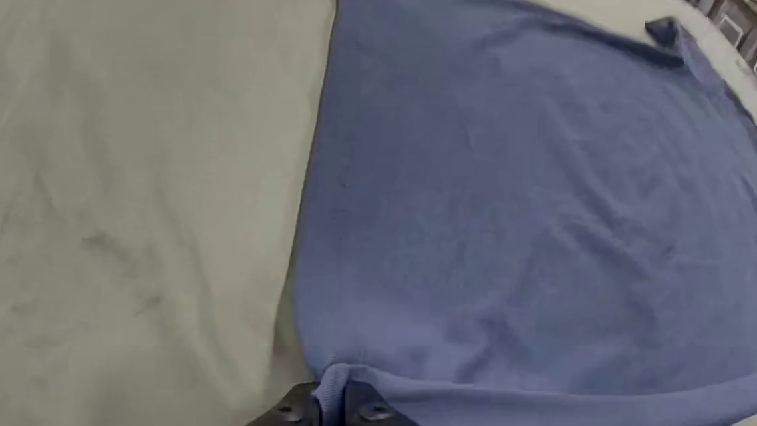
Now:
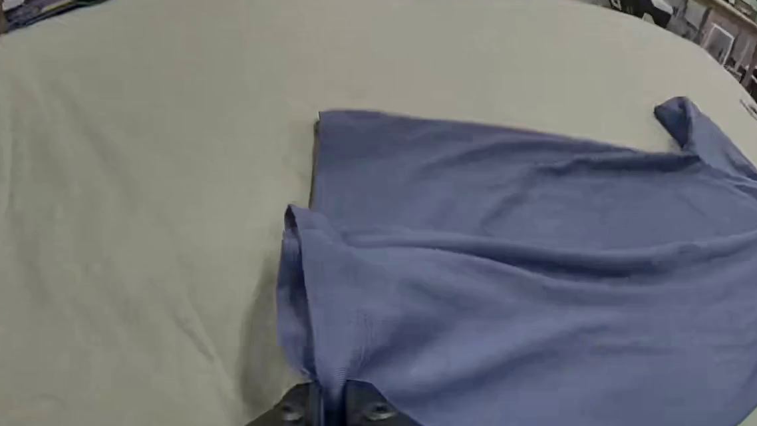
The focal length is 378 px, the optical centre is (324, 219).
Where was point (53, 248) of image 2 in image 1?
[78, 39]
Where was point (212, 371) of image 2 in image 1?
[231, 113]
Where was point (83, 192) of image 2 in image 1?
[113, 3]
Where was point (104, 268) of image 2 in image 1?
[130, 47]
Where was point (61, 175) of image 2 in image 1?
out of view
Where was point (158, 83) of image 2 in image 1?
out of view
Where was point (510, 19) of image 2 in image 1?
out of view
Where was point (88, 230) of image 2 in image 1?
[116, 25]
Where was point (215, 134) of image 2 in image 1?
out of view
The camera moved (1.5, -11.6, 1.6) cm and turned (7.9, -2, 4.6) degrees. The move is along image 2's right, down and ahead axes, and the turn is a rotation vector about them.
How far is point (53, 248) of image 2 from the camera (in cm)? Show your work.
Same point in image 1: (78, 39)
Lens distortion: too large to triangulate
Depth ≈ 24.7 cm
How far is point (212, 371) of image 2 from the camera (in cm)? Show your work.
Same point in image 1: (231, 113)
Lens distortion: too large to triangulate
Depth ≈ 20.3 cm
